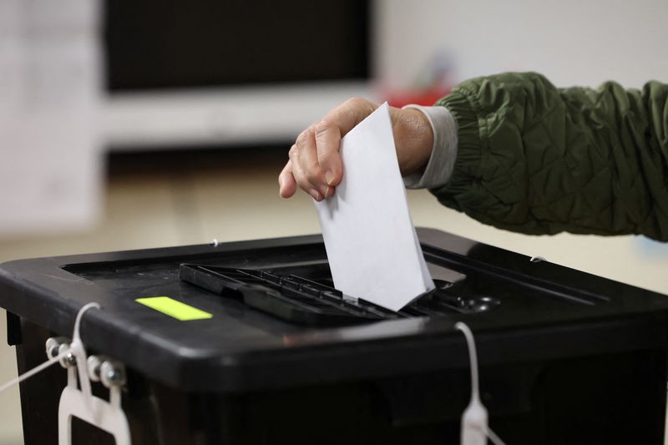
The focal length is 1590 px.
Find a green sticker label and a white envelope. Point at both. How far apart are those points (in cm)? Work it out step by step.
Green sticker label: pixel (174, 308), depth ≈ 127.7 cm
White envelope: pixel (372, 221), depth ≈ 137.3 cm
Offset in the image plane ≈ 17.7 cm
Depth offset = 137.3 − 127.7 = 9.6 cm
Total distance = √(offset in the image plane² + depth offset²) = √(17.7² + 9.6²) = 20.1 cm
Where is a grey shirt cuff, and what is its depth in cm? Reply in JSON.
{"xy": [438, 149], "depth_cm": 157.3}
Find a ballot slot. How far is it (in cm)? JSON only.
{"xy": [320, 294], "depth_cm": 138.5}
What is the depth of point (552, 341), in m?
1.223
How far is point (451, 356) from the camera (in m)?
1.188
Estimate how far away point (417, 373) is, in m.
1.184
